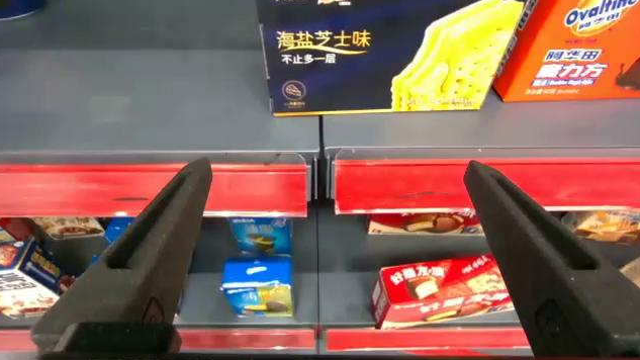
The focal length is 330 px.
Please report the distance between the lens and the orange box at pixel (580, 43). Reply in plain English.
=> Measured from the camera, the orange box at pixel (580, 43) is 23.1 cm away.
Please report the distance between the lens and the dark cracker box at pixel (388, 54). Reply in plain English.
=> Measured from the camera, the dark cracker box at pixel (388, 54) is 22.1 cm away.
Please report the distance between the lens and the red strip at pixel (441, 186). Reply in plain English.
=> Measured from the camera, the red strip at pixel (441, 186) is 23.8 cm away.
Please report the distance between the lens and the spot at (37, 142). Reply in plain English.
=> Measured from the camera, the spot at (37, 142) is 23.8 cm away.
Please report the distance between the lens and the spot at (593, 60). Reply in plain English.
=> Measured from the camera, the spot at (593, 60) is 24.0 cm away.
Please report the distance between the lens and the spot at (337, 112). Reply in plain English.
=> Measured from the camera, the spot at (337, 112) is 25.6 cm away.
